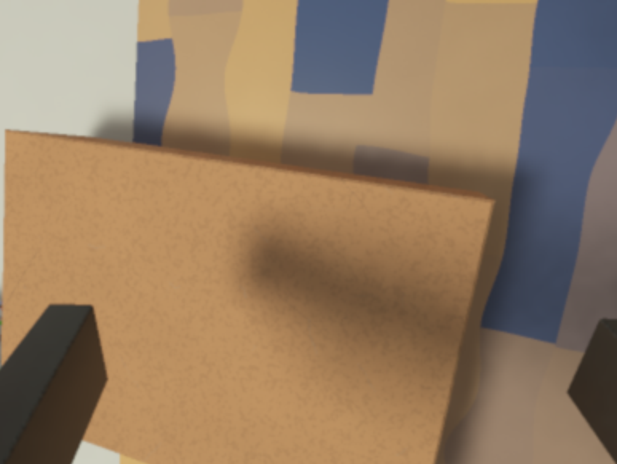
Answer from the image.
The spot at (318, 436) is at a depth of 15.7 cm.
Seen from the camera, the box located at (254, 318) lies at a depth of 15.6 cm.
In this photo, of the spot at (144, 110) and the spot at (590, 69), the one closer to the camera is the spot at (590, 69).
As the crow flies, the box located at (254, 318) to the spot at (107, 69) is 13.5 cm.
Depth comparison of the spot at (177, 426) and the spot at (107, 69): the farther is the spot at (107, 69).
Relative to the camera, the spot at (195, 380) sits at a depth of 16.5 cm.
